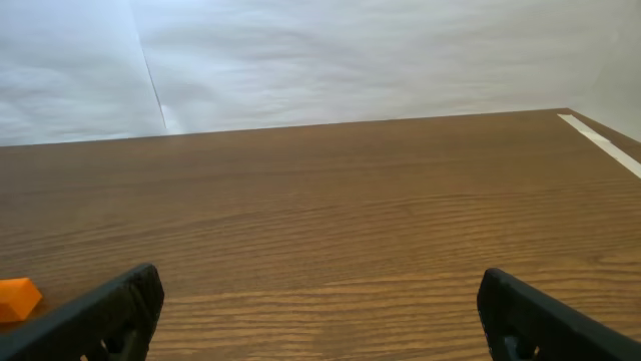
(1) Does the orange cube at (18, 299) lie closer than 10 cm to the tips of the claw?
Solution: nope
